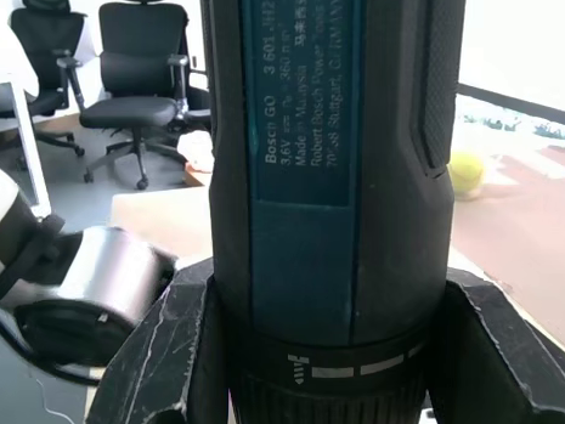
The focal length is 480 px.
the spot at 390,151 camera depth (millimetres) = 61
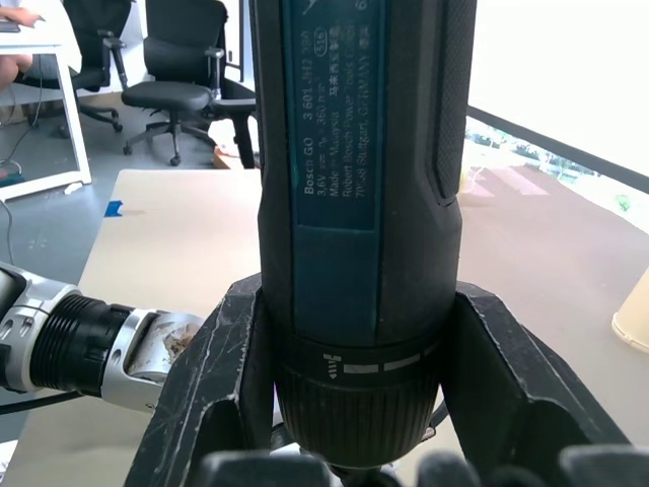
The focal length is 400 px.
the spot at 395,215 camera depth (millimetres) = 63
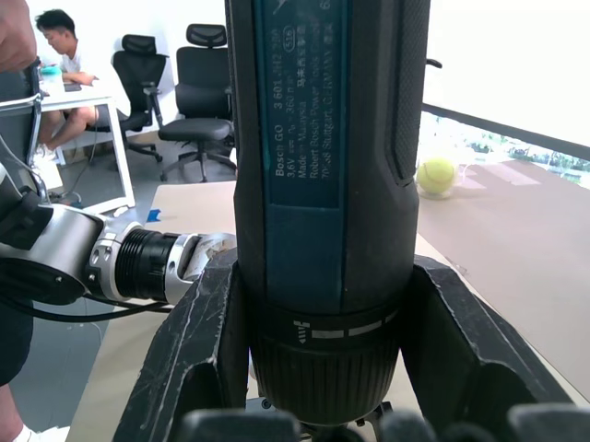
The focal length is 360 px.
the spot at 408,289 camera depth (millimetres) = 79
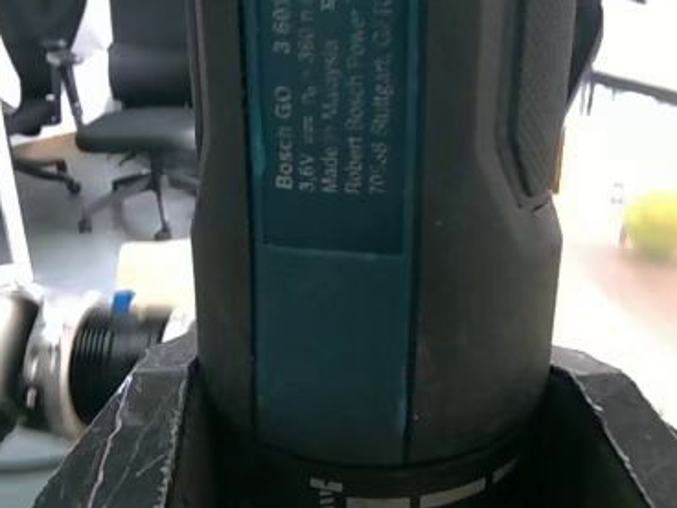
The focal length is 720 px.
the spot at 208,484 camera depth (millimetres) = 79
